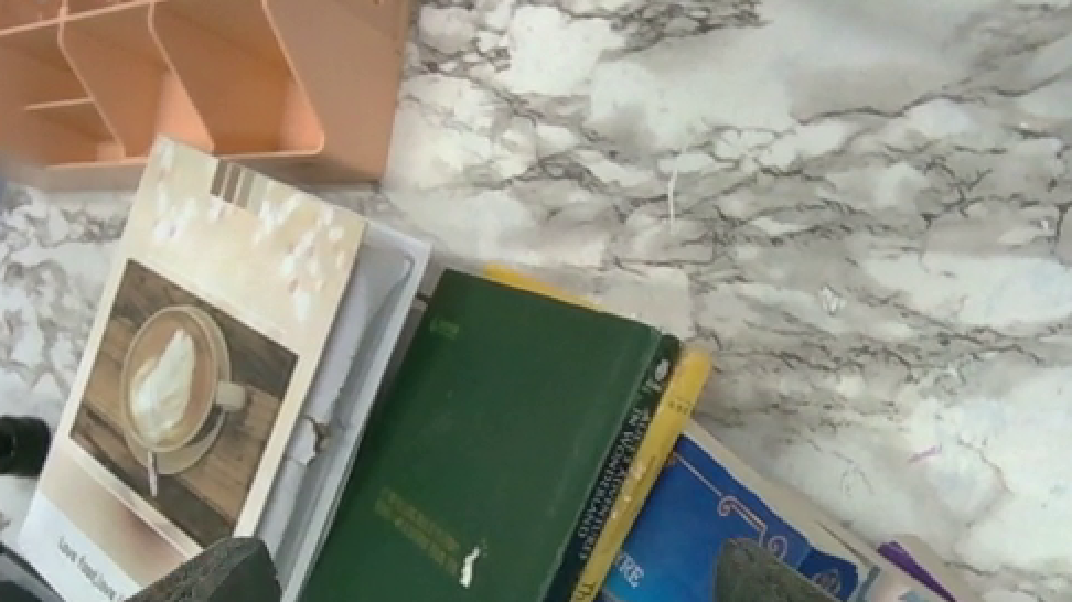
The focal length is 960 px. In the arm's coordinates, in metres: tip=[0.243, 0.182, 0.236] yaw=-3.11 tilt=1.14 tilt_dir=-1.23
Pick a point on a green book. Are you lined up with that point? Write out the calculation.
Green book: pixel (501, 437)
Going straight down, the gripper lands at: (868, 581)
Offset right in the picture: about -0.106 m
Offset up in the picture: about 0.052 m
Picture right, in the arm's axes = (cos(yaw), sin(yaw)) = (cos(-3.11), sin(-3.11)) = (-1.000, -0.032)
Picture up, in the arm's axes = (-sin(yaw), cos(yaw)) = (0.032, -1.000)
Move = offset right * picture right + offset up * picture up = -0.106 * (-1.000, -0.032) + 0.052 * (0.032, -1.000) = (0.108, -0.049) m
Target = tip + move = (0.243, 0.182) + (0.108, -0.049) = (0.351, 0.133) m
Length of the move = sqrt(0.108^2 + (-0.049)^2) = 0.119 m
Lined up (within 0.02 m)? 0.119 >= 0.02, so no
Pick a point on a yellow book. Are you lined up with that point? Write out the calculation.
Yellow book: pixel (691, 375)
Going straight down, the gripper lands at: (868, 581)
Offset right in the picture: about -0.035 m
Offset up in the picture: about 0.066 m
Picture right, in the arm's axes = (cos(yaw), sin(yaw)) = (cos(-3.11), sin(-3.11)) = (-1.000, -0.032)
Picture up, in the arm's axes = (-sin(yaw), cos(yaw)) = (0.032, -1.000)
Move = offset right * picture right + offset up * picture up = -0.035 * (-1.000, -0.032) + 0.066 * (0.032, -1.000) = (0.037, -0.065) m
Target = tip + move = (0.243, 0.182) + (0.037, -0.065) = (0.280, 0.117) m
Length of the move = sqrt(0.037^2 + (-0.065)^2) = 0.075 m
Lined up (within 0.02 m)? 0.075 >= 0.02, so no
